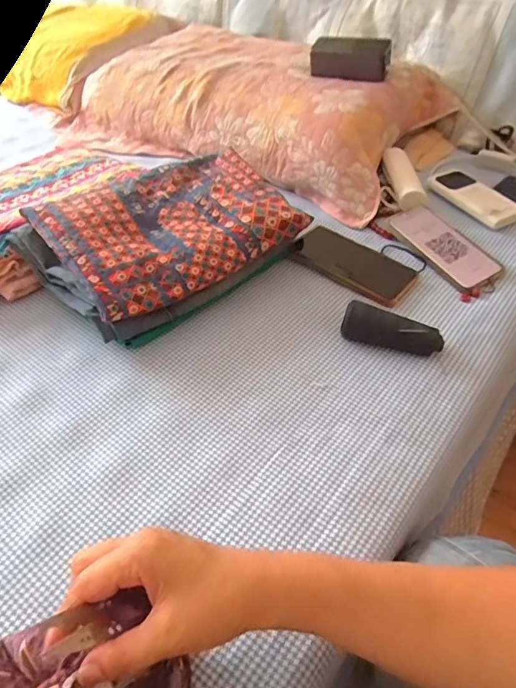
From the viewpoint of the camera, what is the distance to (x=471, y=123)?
0.854 meters

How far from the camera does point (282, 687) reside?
1.238 ft

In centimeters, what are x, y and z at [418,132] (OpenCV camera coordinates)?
(29.0, -38.2, 84.7)

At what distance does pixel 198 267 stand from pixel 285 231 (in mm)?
126

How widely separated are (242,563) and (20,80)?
46.70 inches

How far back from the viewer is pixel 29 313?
1.865ft

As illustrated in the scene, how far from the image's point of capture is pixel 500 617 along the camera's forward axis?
0.906 ft

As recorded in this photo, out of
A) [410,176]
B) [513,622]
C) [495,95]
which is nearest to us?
[513,622]

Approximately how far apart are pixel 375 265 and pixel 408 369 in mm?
200

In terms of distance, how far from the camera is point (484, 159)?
0.800 metres

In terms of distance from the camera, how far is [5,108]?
3.419ft

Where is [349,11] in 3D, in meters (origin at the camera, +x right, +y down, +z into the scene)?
(0.180, -0.655, 0.923)

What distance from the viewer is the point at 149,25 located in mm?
1065

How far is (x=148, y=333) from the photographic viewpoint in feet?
1.764

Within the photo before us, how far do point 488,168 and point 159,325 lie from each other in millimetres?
643

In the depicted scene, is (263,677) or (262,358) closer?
(263,677)

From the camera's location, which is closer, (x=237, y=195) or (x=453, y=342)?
(x=453, y=342)

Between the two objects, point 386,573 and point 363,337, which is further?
point 363,337

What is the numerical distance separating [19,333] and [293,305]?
0.329 m

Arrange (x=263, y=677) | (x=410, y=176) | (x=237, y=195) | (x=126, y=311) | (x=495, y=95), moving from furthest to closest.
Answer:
1. (x=495, y=95)
2. (x=410, y=176)
3. (x=237, y=195)
4. (x=126, y=311)
5. (x=263, y=677)

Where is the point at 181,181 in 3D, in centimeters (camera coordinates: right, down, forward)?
(-10.3, -22.0, 63.3)

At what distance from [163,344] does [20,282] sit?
0.208 m

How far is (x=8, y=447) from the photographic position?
0.447 meters
